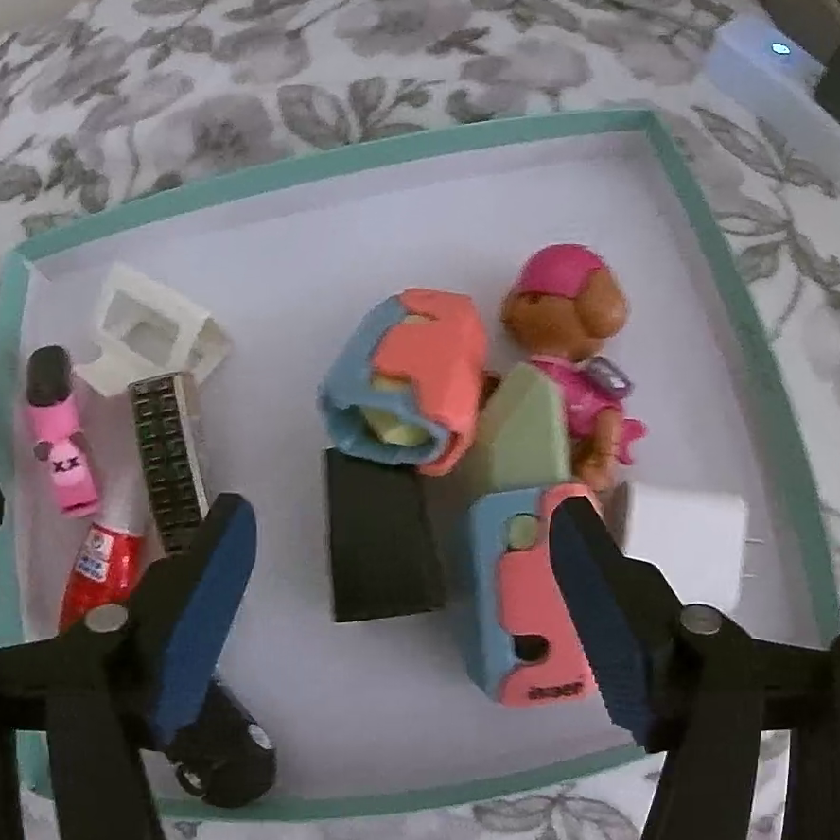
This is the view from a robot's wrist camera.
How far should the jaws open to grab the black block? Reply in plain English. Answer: Somewhere near 2.9 centimeters.
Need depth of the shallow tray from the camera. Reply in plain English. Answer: 19.5 centimeters from the camera.
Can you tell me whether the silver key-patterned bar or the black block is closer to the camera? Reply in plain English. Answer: Closer: the black block
